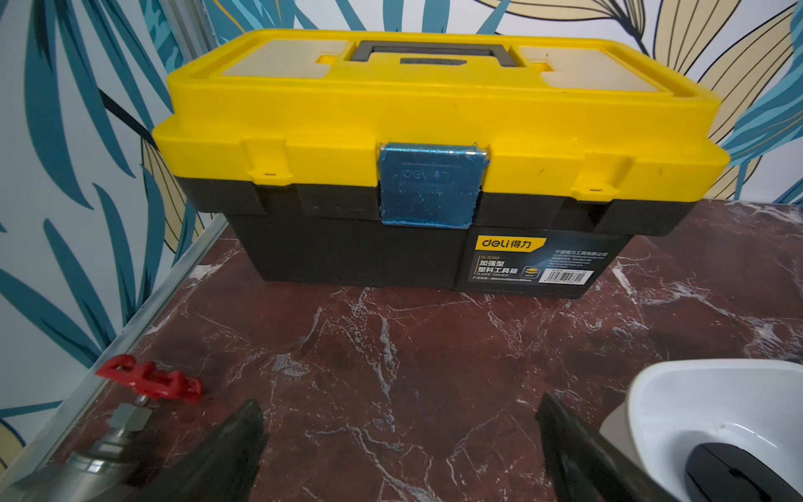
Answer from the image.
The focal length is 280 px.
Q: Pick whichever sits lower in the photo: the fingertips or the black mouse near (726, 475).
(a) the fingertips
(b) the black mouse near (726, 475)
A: (b)
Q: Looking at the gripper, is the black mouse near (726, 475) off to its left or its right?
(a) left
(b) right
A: (b)
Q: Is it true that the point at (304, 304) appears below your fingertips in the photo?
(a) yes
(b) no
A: (b)
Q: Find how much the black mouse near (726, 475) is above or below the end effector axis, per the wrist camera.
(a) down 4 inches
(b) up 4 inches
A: (a)
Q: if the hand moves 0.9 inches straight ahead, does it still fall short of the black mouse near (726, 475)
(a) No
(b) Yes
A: (b)
